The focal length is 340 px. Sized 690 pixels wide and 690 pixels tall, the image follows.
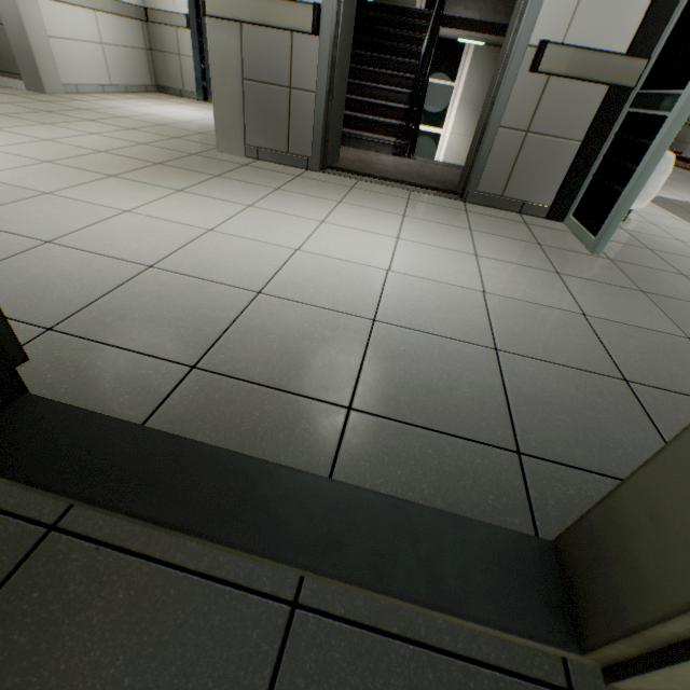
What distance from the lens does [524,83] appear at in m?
2.62

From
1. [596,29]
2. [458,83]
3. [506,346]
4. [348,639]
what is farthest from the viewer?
[458,83]

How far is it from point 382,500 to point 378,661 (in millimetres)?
273

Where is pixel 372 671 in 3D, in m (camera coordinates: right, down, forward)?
(0.05, 0.55, 0.58)

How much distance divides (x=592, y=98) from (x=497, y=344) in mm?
2512

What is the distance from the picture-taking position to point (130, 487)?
73cm

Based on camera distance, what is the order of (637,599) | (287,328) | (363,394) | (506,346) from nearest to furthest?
(637,599) → (363,394) → (287,328) → (506,346)

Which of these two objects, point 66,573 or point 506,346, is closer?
point 66,573

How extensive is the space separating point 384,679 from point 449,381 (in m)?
0.81

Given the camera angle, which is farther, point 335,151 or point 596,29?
point 335,151

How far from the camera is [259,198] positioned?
2436mm

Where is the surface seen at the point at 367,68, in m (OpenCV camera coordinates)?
(0.32, -4.04, 5.04)

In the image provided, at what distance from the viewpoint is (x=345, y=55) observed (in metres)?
3.12

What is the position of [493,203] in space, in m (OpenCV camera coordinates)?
(1.34, -1.28, 3.12)

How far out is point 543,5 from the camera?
2.37 meters

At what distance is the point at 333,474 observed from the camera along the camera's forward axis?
0.85 meters

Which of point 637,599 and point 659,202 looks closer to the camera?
point 637,599

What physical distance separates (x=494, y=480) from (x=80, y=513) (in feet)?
3.14

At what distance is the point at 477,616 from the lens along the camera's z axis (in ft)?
2.10

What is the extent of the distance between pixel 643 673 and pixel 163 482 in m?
0.92

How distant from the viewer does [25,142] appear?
2709 mm

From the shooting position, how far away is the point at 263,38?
2.80 meters

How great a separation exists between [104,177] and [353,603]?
9.38 feet
